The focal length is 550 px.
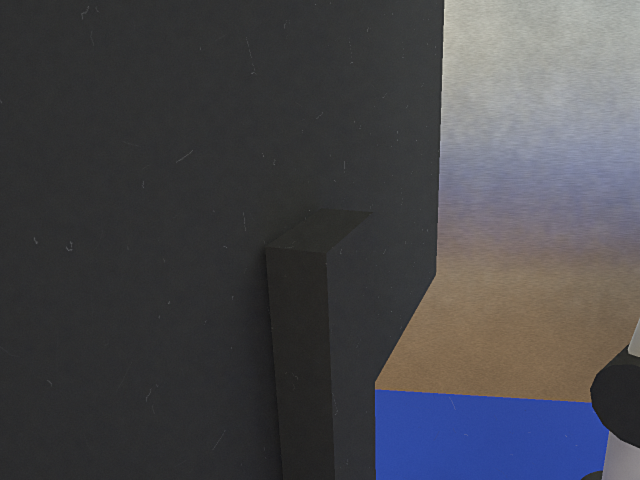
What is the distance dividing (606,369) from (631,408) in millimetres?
27

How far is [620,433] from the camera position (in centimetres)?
35.4

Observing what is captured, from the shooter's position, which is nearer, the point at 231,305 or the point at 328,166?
the point at 231,305

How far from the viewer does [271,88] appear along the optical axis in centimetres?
20.4

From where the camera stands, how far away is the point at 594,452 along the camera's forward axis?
491 millimetres

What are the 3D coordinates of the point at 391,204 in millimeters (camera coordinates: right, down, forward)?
(48, -24, 370)

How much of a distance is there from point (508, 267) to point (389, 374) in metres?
0.29

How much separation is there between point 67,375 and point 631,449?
1.204 feet

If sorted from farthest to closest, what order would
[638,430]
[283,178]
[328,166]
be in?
[638,430] > [328,166] > [283,178]

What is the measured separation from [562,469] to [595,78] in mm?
554

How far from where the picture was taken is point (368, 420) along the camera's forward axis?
0.27 metres

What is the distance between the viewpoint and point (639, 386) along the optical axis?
337 mm

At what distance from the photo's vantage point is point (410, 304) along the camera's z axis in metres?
0.45

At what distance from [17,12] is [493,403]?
556 mm

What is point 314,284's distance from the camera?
0.670ft

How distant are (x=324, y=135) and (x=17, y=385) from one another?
17.2 centimetres

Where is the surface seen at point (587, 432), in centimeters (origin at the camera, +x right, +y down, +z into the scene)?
(25.1, 18.1, 51.6)

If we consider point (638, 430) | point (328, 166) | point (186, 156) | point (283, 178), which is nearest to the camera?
point (186, 156)

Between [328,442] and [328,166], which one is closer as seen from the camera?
[328,442]

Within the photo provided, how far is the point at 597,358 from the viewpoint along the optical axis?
914mm

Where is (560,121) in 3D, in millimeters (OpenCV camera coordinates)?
(352, -173, 803)

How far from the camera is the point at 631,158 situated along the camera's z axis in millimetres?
804
